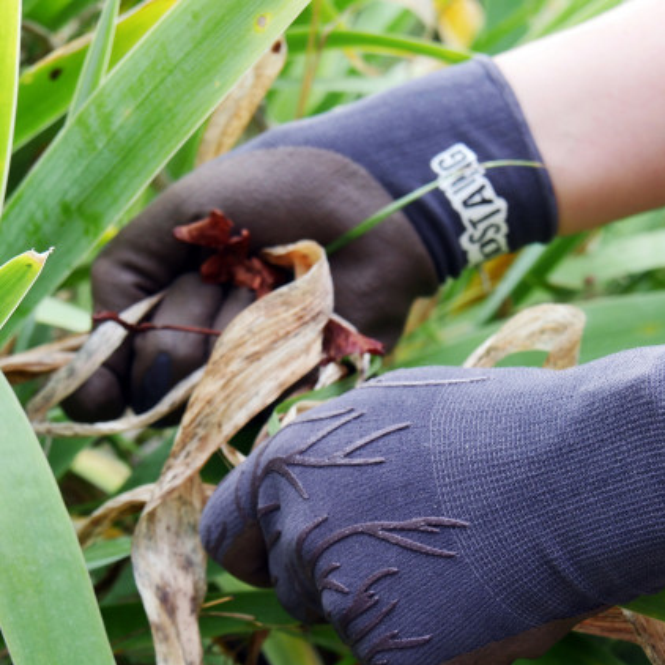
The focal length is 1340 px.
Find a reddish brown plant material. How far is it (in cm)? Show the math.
Location: (248, 278)
Edges: (175, 237), (383, 350)
Span in the image = √((383 - 175)² + (350 - 237)²) = 237 px
Real span ≈ 8.3 cm
Depth = focal length × real span / span in the image = 1340 × 8.3 / 237 = 46.9 cm
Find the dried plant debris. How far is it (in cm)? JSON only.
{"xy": [199, 435], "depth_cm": 42.3}
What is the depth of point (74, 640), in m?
0.329
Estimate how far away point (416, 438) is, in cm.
38.6
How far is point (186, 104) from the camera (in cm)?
40.3
